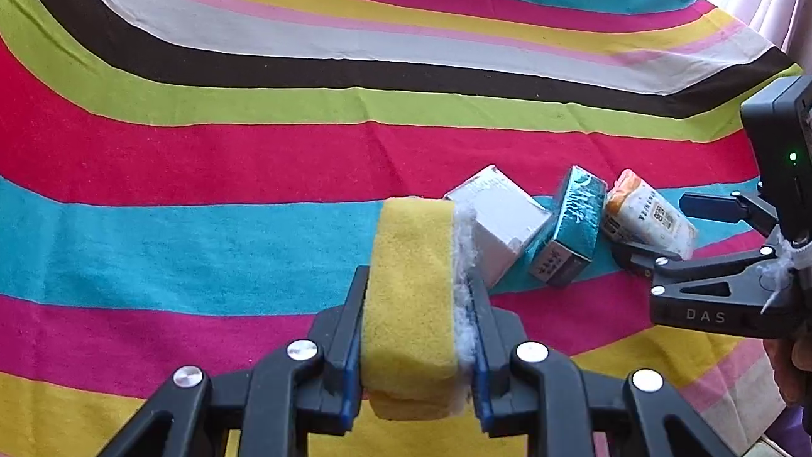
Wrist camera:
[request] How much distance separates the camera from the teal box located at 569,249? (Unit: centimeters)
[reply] 18.2 cm
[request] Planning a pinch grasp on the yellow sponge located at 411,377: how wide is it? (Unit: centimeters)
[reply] 2.3 cm
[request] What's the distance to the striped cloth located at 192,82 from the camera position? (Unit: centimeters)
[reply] 24.4 cm
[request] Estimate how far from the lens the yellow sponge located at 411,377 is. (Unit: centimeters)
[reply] 8.2 cm
